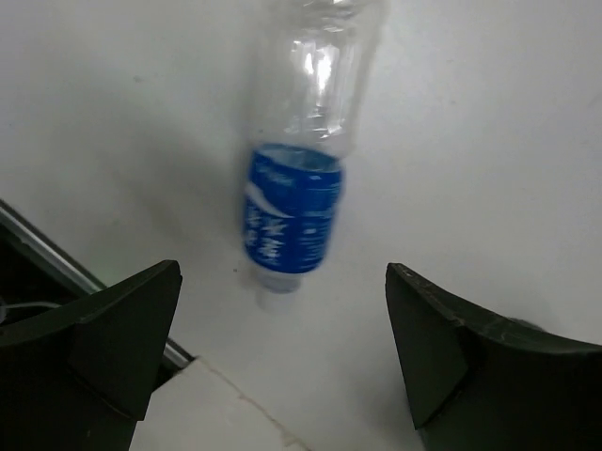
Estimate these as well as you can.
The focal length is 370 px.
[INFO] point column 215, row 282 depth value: 301 millimeters.
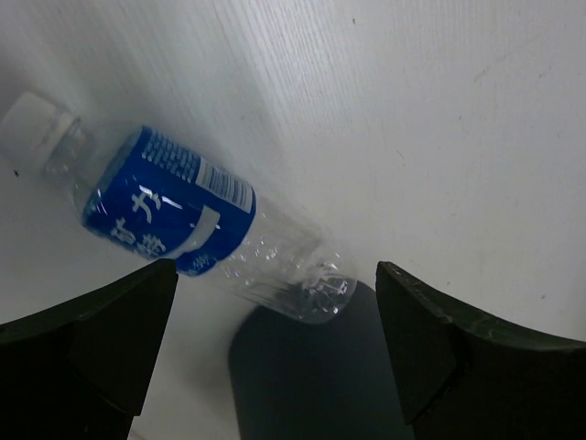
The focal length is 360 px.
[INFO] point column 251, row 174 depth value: 238 millimeters.
